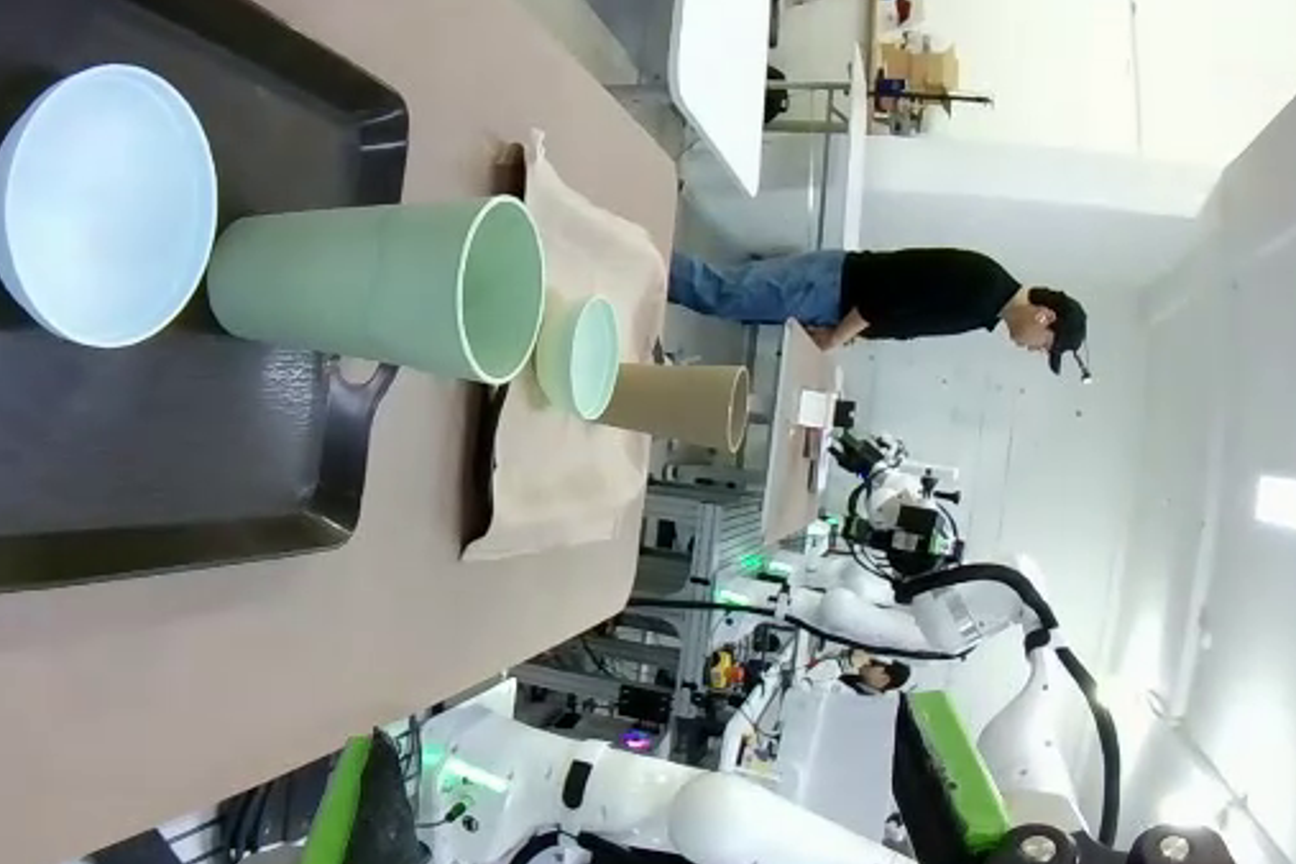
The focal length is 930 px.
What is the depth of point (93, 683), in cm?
44.1
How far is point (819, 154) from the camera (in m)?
4.204
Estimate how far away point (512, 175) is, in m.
0.863
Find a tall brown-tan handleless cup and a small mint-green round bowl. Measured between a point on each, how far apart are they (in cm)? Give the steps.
Tall brown-tan handleless cup: at (696, 405), depth ~ 89.9 cm
Small mint-green round bowl: at (578, 348), depth ~ 83.9 cm
Difference in the image plane ~ 12.5 cm
Depth difference = 89.9 - 83.9 = 6.0 cm
Total distance = sqrt(difference in the image plane**2 + depth difference**2) = sqrt(12.5**2 + 6.0**2) = 13.9 cm
